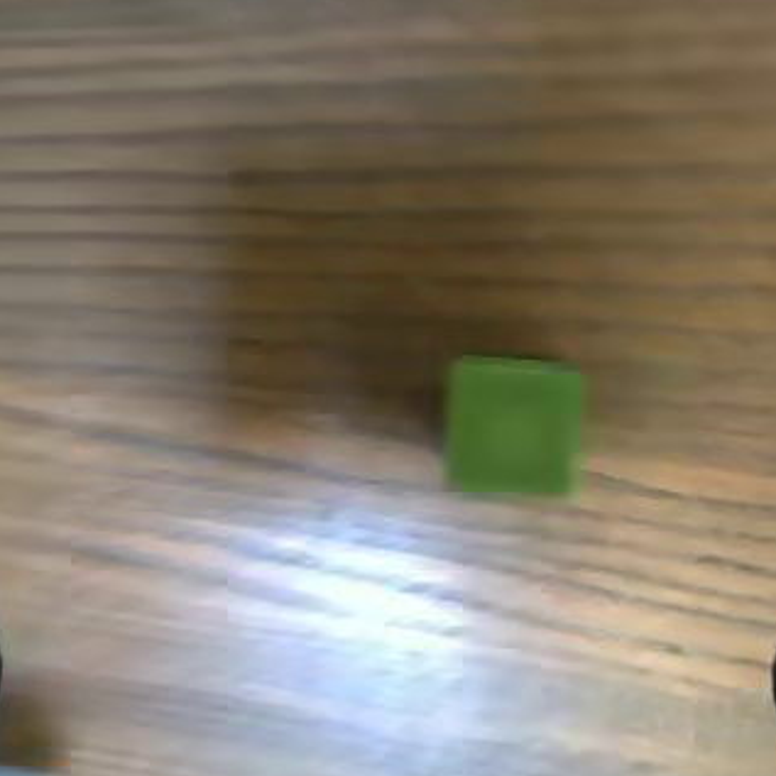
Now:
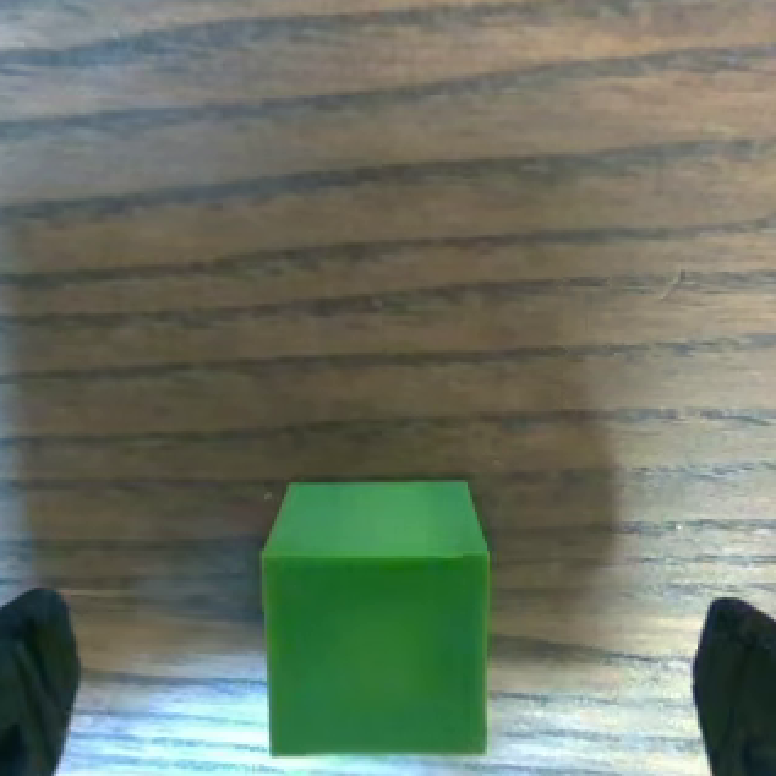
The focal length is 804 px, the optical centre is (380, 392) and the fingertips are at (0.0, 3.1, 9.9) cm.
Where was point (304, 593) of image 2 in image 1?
[476, 388]
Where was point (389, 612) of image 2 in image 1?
[522, 405]
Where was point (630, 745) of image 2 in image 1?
[660, 557]
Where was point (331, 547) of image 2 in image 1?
[491, 366]
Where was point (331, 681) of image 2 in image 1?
[486, 445]
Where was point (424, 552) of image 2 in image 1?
[546, 372]
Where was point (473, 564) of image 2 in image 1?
[571, 383]
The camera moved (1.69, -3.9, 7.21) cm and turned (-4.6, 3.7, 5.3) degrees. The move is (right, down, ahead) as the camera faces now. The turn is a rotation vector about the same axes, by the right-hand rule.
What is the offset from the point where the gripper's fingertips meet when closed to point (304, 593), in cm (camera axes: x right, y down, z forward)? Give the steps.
Match in image 1: (476, 388)
Lens distortion: small
With the camera's turn undone = (476, 388) rotated by (4.6, -3.7, -5.3) degrees = (420, 317)
Shift in y = 317 - 593 = -276 px
Pixels from centre = 317 - 392 = -75 px
Depth = (focal length × move down - pixels from centre × move ahead) / shift = (804 × (-3.9) - (-75) × 7.21) / (-276) = (-3135.6 - (-540.75)) / (-276) = -2594.85 / (-276) = 9.4 cm
Right of the camera = (x - centre x) × depth / focal length = (304 - 380) × 9.4 / 804 = -0.9 cm
Down from the camera = (y - centre y) × depth / focal length = (593 - 392) × 9.4 / 804 = 2.4 cm
From the fingertips = (right, down, depth) - fingertips = (-0.9, 2.4, 9.4) - (0.0, 3.1, 9.9) = (-0.9, -0.7, -0.5) cm
Between the fingers? yes
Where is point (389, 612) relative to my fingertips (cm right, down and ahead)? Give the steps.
Match in image 1: (522, 405)
Lens distortion: small
With the camera's turn undone = (522, 405) rotated by (4.6, -3.7, -5.3) degrees = (467, 330)
Shift in y = 330 - 612 = -282 px
Pixels from centre = 330 - 392 = -62 px
Depth = (focal length × move down - pixels from centre × move ahead) / shift = (804 × (-3.9) - (-62) × 7.21) / (-282) = (-3135.6 - (-447.02)) / (-282) = -2688.58 / (-282) = 9.5 cm
Right of the camera = (x - centre x) × depth / focal length = (389 - 380) × 9.5 / 804 = 0.1 cm
Down from the camera = (y - centre y) × depth / focal length = (612 - 392) × 9.5 / 804 = 2.6 cm
From the fingertips = (right, down, depth) - fingertips = (0.1, 2.6, 9.5) - (0.0, 3.1, 9.9) = (0.1, -0.5, -0.4) cm
Between the fingers? yes
